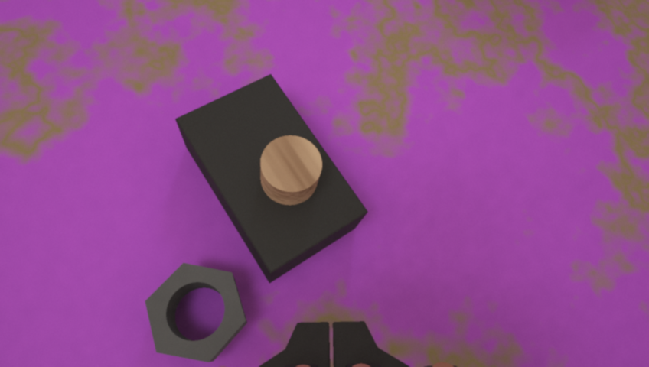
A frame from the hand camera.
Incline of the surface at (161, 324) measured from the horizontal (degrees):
0 deg
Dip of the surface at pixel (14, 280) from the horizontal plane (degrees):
0 deg
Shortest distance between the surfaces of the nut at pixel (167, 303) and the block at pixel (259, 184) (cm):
1cm
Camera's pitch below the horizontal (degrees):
68 deg
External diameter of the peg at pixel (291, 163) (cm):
2cm
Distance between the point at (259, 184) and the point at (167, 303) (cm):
5cm
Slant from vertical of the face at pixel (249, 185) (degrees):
90 deg
